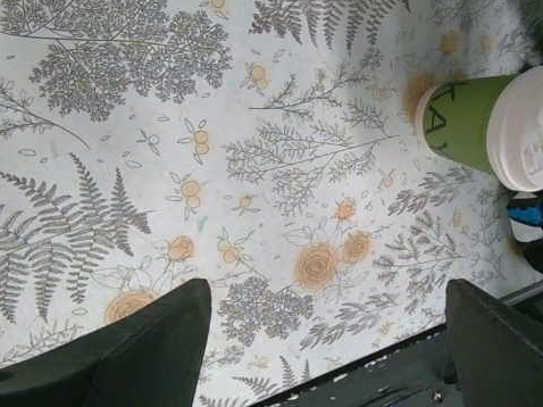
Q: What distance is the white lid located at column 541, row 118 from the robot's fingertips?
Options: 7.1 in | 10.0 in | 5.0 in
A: 10.0 in
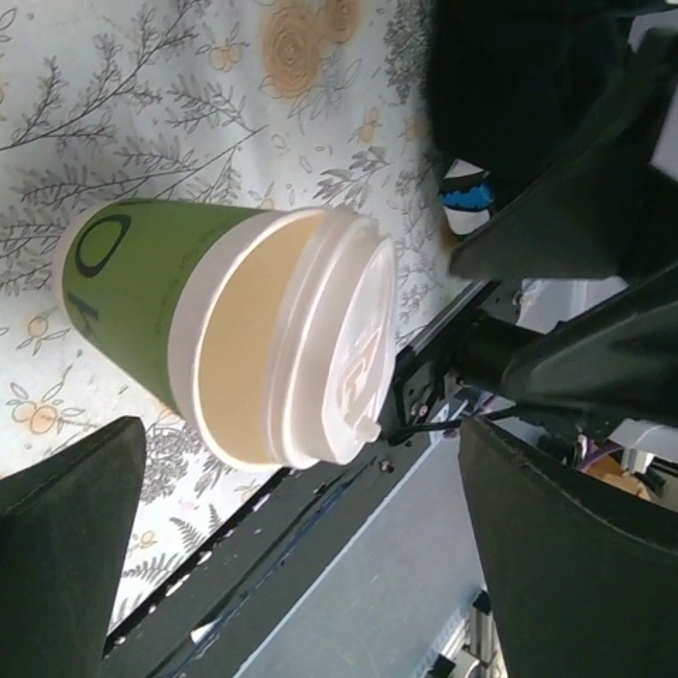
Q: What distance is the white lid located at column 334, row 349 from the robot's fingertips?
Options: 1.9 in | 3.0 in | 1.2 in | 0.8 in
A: 1.2 in
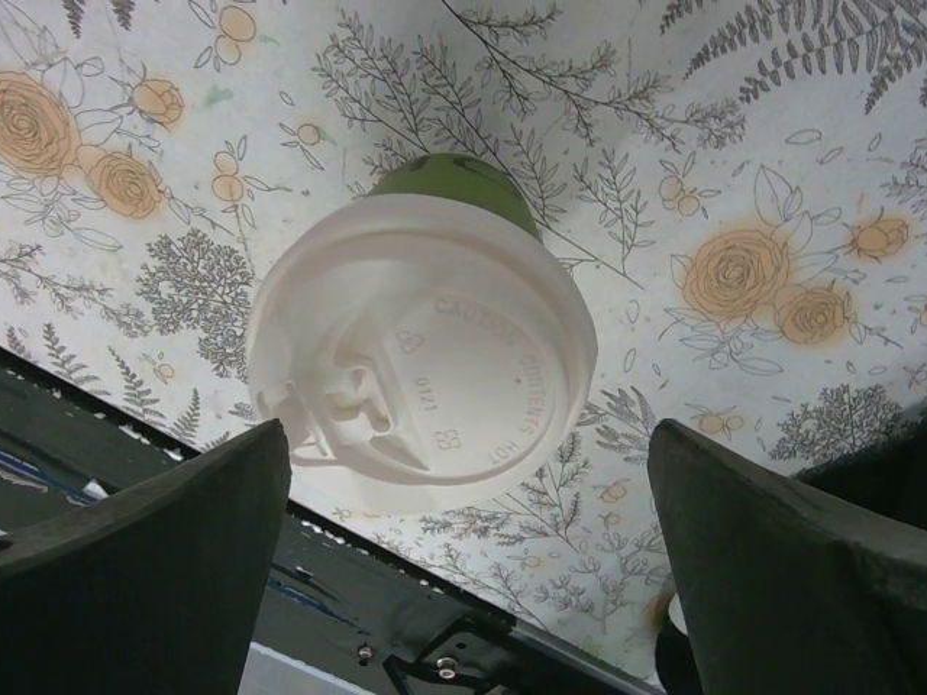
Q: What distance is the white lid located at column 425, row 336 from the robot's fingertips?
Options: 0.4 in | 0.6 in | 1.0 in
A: 1.0 in
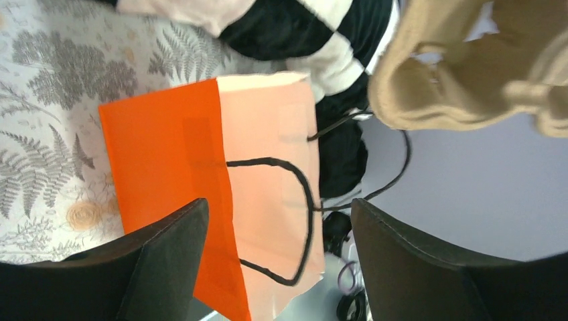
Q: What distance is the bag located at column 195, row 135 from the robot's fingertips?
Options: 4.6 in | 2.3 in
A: 4.6 in
